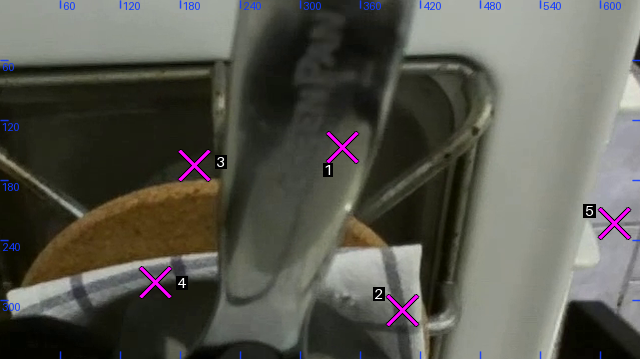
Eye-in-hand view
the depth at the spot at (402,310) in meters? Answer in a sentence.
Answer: The camera is separated from the spot at (402,310) by 0.267 m.
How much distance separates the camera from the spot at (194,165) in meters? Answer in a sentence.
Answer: The z-distance from the camera to the spot at (194,165) is 0.325 m.
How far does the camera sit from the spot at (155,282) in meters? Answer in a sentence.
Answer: Looking through the camera, the spot at (155,282) is about 0.254 m away.
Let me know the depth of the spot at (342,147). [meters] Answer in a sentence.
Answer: The camera is separated from the spot at (342,147) by 0.132 m.
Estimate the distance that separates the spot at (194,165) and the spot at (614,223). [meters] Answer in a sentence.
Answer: Between the spot at (194,165) and the spot at (614,223), the distance is 1.204 m.
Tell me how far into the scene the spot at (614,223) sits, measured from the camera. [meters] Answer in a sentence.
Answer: The scene depth at the spot at (614,223) is 1.380 m.
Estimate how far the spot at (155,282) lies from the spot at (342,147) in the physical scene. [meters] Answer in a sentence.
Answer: A string stretched from the spot at (342,147) to the spot at (155,282) would measure 0.143 m.
